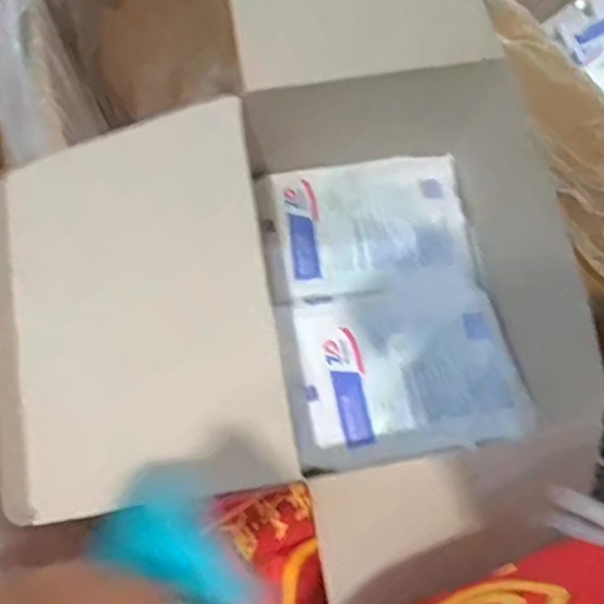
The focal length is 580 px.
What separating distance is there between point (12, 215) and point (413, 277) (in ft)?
1.036

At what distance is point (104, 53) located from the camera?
0.987 m

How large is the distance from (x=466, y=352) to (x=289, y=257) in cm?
16.7

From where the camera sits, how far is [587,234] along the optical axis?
0.697 meters

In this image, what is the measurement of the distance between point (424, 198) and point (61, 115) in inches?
16.64

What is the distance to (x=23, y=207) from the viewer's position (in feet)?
1.379

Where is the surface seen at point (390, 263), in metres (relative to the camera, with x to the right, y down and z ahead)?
(0.077, -0.033, 0.506)

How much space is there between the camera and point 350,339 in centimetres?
46.5

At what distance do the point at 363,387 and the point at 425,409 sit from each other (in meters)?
0.052

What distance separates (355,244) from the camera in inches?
20.03

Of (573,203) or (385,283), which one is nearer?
(385,283)

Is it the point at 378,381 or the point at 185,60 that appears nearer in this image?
the point at 378,381

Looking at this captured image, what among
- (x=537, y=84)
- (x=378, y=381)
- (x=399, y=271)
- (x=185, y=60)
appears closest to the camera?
(x=378, y=381)

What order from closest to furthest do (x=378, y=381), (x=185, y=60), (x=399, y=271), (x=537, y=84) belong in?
(x=378, y=381) → (x=399, y=271) → (x=537, y=84) → (x=185, y=60)

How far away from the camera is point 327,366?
45.6 cm

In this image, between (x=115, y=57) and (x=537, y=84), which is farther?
(x=115, y=57)

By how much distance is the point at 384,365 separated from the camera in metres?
0.460

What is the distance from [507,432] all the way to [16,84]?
68.0 centimetres

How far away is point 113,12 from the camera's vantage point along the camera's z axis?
3.062 ft

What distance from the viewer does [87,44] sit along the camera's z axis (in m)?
0.974

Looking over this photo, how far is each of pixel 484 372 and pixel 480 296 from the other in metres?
0.070

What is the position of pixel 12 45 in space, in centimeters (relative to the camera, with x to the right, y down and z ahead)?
(-34.7, -30.5, 72.5)

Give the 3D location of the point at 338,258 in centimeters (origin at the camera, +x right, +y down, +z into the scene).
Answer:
(3.2, -3.6, 50.0)
